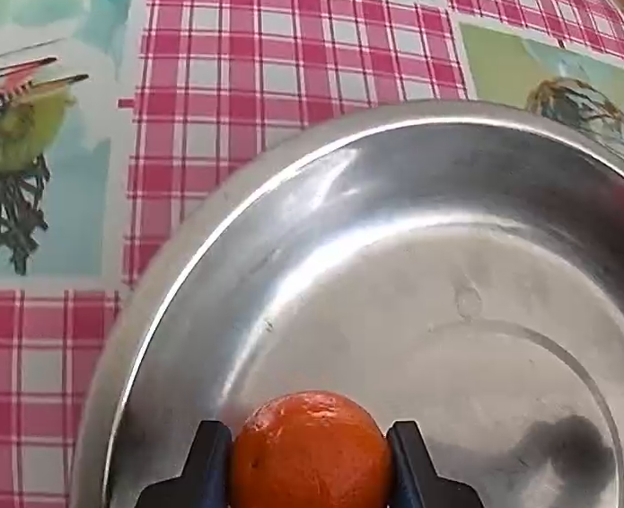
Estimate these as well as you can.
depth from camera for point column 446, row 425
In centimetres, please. 15.6 centimetres.
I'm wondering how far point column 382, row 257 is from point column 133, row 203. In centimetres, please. 7.7 centimetres.
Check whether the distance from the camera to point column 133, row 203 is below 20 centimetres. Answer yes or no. Yes.
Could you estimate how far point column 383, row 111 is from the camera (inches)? 5.8 inches.
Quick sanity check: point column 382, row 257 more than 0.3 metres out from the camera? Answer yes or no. No.
